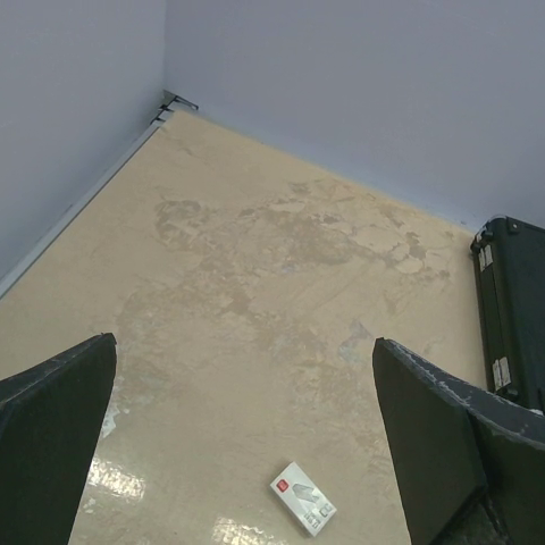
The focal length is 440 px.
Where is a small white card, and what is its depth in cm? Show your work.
Position in the image: (304, 500)
Endpoints: (280, 473), (325, 524)
Size in pixels = √((325 − 280)² + (524 − 473)²) = 68 px
True size ≈ 5.4 cm
Depth = focal length × true size ÷ size in pixels = 440 × 5.4 ÷ 68 = 34.9 cm
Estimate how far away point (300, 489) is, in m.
0.374
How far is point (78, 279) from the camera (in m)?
0.461
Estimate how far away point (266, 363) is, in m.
0.454
